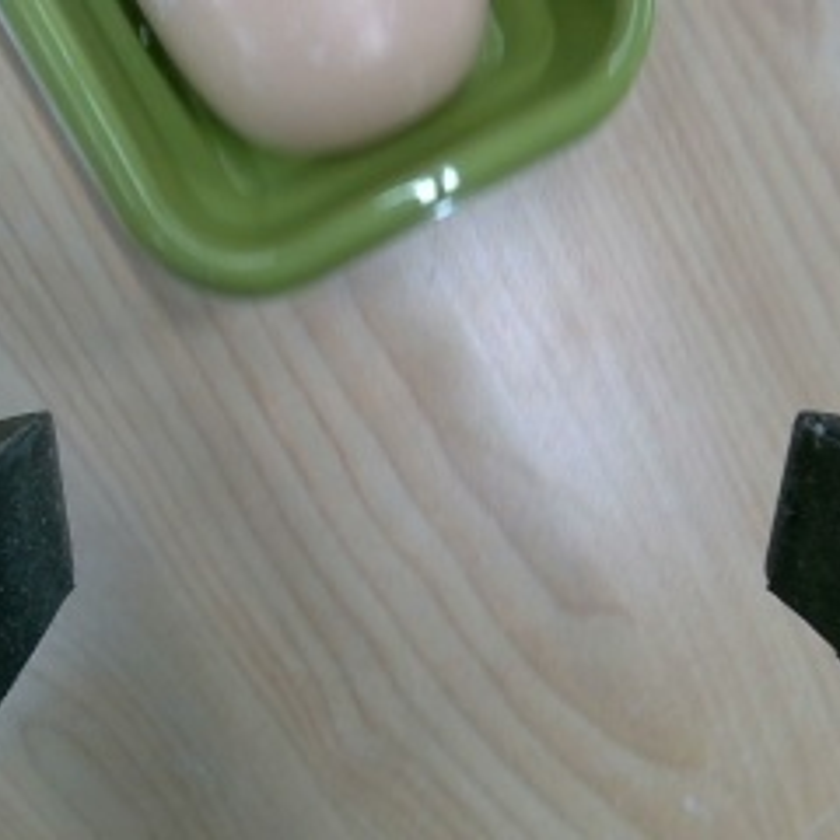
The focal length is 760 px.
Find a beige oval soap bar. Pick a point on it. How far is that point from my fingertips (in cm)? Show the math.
Where the fingertips would meet: pixel (436, 463), depth ≈ 11.2 cm
Beige oval soap bar: pixel (320, 75), depth ≈ 11.6 cm
Forward = object depth - fingertip depth = 11.6 - 11.2 = 0.4 cm
Right of the fingertips ≈ -1.7 cm
Down from the fingertips ≈ -5.9 cm
Distance = √(forward² + right² + down²) = √(0.4² + (-1.7)² + (-5.9)²) = 6.2 cm
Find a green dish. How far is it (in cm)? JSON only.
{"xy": [250, 218], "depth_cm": 12.1}
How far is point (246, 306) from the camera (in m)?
0.155
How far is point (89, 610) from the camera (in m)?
0.165
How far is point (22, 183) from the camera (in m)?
0.144
